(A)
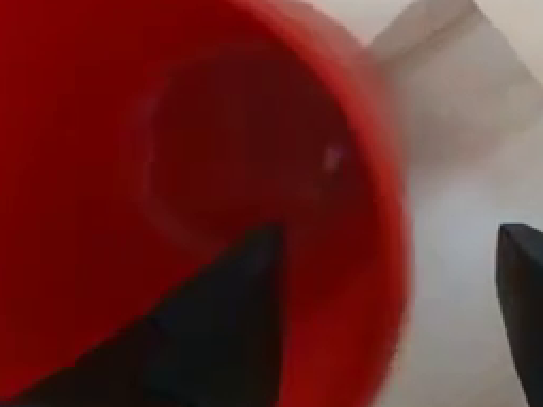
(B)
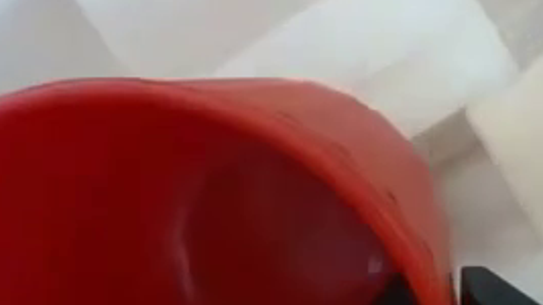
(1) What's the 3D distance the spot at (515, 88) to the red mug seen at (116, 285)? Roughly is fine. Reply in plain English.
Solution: It comes to 0.11 meters.
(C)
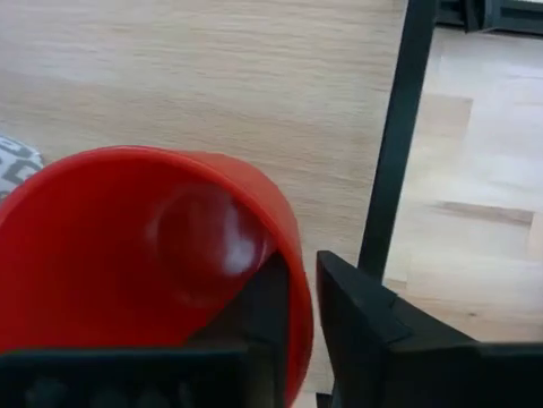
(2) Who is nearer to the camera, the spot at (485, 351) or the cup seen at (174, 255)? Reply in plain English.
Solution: The closer one is the spot at (485, 351).
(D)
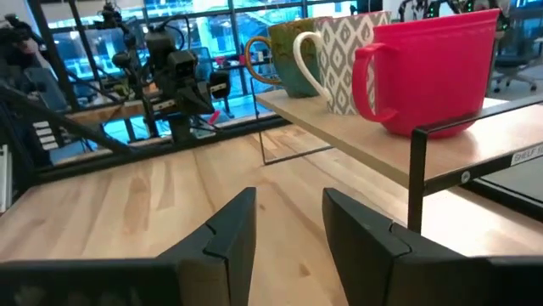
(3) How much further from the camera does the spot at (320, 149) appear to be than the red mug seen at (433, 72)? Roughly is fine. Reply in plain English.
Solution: Around 0.42 meters, I think.
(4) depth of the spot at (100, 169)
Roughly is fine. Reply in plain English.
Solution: Estimated at 0.69 meters.
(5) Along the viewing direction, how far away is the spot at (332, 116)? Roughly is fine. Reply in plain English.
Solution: It's about 0.33 meters away.
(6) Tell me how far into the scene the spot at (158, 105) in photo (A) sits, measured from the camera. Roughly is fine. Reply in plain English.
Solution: It's 0.19 meters away.
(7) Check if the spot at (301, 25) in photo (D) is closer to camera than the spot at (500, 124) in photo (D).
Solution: No
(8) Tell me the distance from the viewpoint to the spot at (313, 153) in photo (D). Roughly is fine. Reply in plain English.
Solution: Roughly 0.61 meters from the viewpoint.
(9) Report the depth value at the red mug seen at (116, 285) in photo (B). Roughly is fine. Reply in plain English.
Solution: 0.15 meters.
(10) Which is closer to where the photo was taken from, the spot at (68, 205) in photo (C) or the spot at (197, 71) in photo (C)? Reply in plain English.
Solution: The spot at (68, 205) in photo (C) is closest.
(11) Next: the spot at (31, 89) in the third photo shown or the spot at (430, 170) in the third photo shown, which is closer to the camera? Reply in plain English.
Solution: Going with the spot at (31, 89) in the third photo shown.
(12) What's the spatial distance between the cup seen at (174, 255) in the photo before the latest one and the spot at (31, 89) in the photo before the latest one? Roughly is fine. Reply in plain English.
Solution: Around 0.11 meters.
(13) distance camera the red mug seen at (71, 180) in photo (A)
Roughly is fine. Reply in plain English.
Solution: Roughly 0.17 meters from the viewpoint.
